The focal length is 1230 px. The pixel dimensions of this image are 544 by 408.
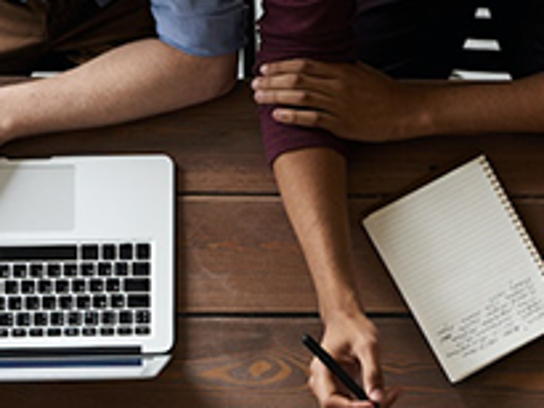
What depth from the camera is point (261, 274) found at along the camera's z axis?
5.48ft

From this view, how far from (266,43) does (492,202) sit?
362mm

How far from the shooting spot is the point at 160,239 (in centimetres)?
169

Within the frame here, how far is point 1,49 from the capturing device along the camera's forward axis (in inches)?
76.3

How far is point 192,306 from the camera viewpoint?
1681 millimetres

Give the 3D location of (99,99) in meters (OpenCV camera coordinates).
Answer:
(-0.22, -0.14, 1.70)

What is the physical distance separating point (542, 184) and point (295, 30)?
38 centimetres

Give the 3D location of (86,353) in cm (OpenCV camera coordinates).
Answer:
(-24, 20, 168)

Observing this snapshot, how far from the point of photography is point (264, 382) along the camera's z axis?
5.39ft

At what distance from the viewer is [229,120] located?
1723mm

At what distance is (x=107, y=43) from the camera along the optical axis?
1.95 m

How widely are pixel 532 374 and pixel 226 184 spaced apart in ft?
1.59

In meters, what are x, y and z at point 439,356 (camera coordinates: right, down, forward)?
(0.22, 0.20, 1.59)

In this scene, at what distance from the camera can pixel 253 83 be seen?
1666 mm

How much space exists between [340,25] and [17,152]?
1.54 feet

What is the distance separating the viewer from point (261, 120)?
1675 millimetres

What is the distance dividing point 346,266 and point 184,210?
0.24 m

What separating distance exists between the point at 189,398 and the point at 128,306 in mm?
146
